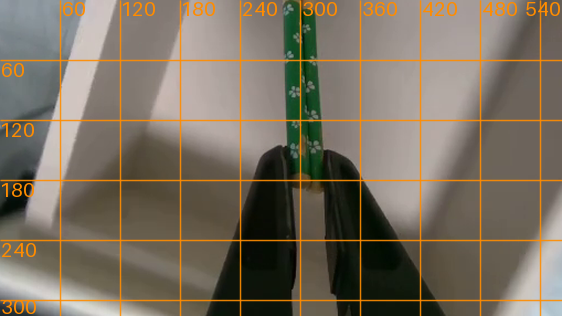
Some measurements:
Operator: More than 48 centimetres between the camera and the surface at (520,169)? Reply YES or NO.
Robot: NO
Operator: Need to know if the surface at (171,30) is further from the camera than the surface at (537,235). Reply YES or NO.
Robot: YES
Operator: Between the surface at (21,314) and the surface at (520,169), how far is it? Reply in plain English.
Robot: Somewhere around 47.9 centimetres.
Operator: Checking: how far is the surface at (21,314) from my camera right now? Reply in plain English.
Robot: Close to 33.7 centimetres.
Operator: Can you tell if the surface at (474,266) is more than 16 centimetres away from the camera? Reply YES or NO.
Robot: YES
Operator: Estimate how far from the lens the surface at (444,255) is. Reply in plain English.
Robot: I'd say 36.4 centimetres.
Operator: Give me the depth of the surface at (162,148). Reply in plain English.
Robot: Estimated at 37.2 centimetres.
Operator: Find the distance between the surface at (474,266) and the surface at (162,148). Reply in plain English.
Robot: Around 31.9 centimetres.
